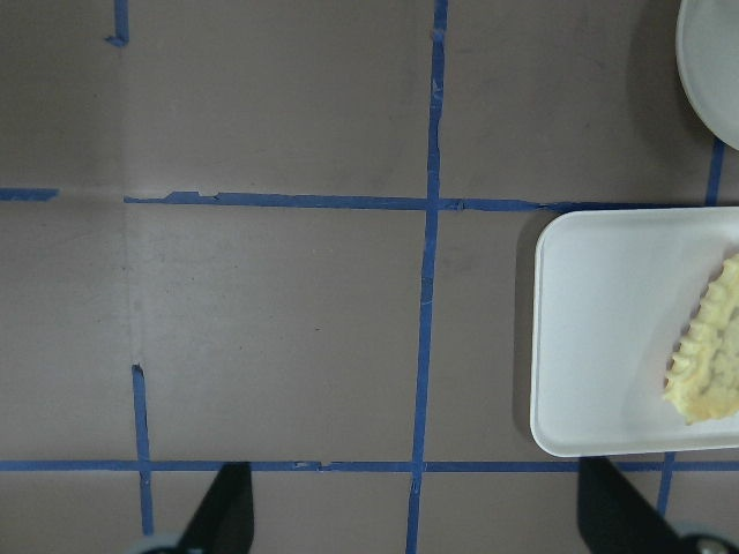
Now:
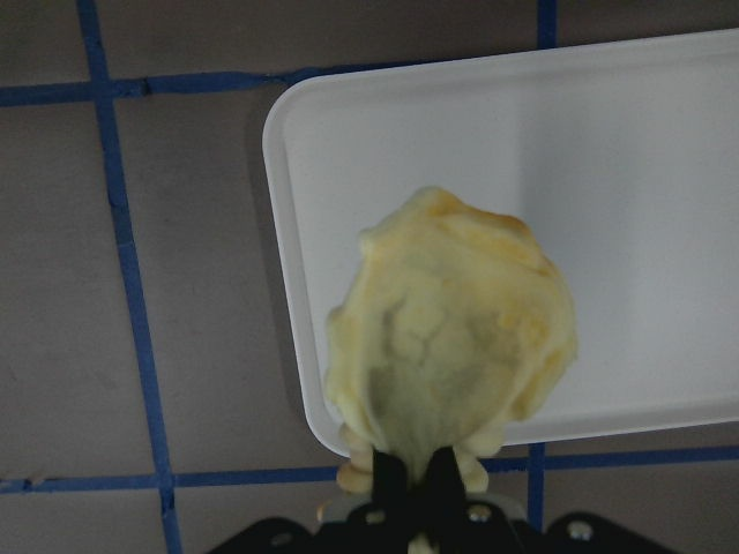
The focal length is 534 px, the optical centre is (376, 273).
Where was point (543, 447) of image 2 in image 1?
[674, 455]
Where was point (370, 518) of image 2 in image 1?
on the gripper
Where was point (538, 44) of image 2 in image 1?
[706, 201]
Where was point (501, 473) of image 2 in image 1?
[644, 472]
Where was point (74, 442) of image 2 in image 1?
[360, 436]
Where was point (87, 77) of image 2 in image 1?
[425, 195]
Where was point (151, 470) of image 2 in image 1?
[409, 458]
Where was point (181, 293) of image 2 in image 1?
[457, 338]
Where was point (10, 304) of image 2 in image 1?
[339, 337]
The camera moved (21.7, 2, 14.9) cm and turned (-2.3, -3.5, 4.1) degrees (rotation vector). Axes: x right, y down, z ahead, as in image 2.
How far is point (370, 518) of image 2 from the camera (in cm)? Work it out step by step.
Same point in image 1: it moves with the camera, so can't triangulate
Depth: about 11.1 cm
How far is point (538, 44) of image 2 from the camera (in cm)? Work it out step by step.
Same point in image 1: (706, 201)
Lens distortion: small
With the camera's turn undone = (706, 201) rotated by (2.3, 3.5, -4.1) degrees = (748, 150)
Parallax in x = 748 - 538 = 210 px
Pixels from centre = 748 - 376 = 372 px
Depth = (focal length * move right - pixels from centre * move ahead) / parallax = (534 * 21.7 - 372 * 14.9) / 210 = (11587.8 - 5542.8) / 210 = 6045 / 210 = 28.8 cm
